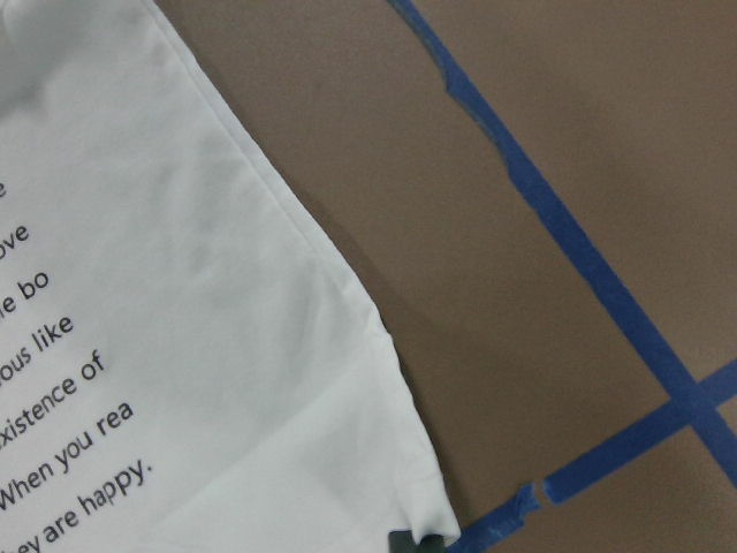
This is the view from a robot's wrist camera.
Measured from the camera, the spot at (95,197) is 0.225m away.
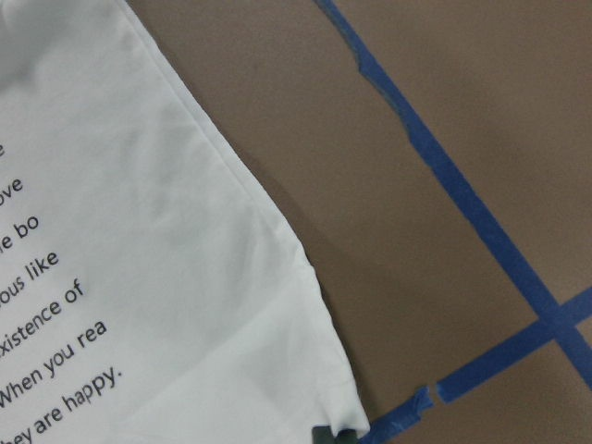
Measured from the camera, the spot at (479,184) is 0.191m away.
